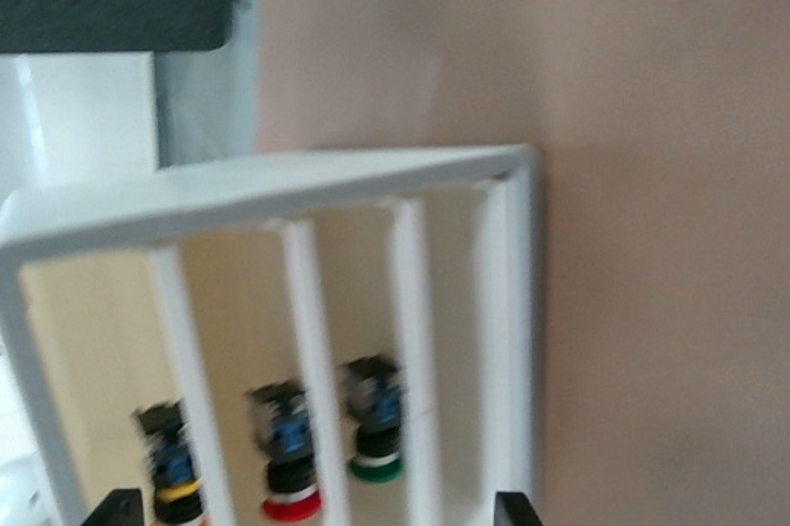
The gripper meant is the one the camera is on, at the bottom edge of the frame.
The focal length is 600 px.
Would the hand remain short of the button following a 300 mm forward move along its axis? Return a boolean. false
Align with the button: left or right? left
